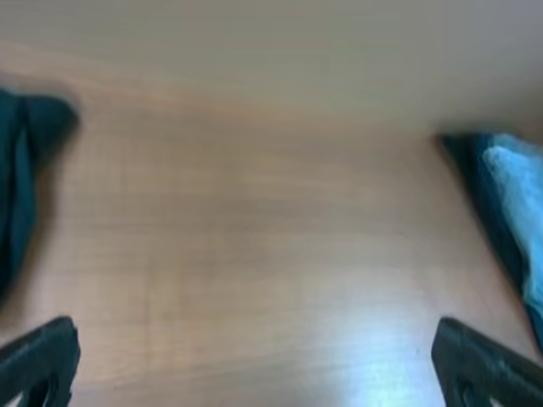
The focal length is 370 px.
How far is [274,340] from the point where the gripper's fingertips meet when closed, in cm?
30.3

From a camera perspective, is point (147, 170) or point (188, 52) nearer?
point (147, 170)

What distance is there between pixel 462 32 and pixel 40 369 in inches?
24.92

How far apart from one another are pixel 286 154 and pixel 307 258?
0.17m

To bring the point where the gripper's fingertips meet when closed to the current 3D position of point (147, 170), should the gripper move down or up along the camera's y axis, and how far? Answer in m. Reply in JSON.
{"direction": "up", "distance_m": 0.073}

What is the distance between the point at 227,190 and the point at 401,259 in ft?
0.86

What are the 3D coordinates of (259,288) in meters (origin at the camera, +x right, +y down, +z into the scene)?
(-0.013, 0.094, 0.404)

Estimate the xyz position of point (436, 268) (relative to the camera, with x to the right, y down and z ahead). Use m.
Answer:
(0.238, 0.094, 0.539)

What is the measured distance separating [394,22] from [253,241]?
352 mm

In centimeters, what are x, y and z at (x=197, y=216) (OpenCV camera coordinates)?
(-8.6, 1.5, 42.3)

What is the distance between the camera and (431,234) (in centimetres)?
57.7

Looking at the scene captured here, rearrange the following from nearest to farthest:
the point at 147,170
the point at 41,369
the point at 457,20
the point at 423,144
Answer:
1. the point at 41,369
2. the point at 147,170
3. the point at 457,20
4. the point at 423,144

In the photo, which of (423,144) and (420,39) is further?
(423,144)

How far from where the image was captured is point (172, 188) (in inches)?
16.91

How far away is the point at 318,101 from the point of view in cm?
61.2

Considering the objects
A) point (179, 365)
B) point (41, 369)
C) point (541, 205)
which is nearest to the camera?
point (41, 369)

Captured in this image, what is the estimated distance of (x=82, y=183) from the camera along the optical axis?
0.39 m

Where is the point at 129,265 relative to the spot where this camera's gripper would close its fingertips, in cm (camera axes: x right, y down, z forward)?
(-13.7, 2.7, 26.5)

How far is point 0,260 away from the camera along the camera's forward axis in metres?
0.28

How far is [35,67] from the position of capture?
0.44 meters

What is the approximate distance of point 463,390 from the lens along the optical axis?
8.4 centimetres

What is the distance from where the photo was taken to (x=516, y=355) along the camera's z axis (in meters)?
0.07

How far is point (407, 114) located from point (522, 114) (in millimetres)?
268

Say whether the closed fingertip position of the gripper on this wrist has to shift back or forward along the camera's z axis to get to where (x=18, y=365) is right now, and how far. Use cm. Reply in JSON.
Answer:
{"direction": "back", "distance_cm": 2.5}

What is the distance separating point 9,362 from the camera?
6.8 centimetres

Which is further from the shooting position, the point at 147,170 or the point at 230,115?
the point at 230,115

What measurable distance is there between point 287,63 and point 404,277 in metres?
0.34
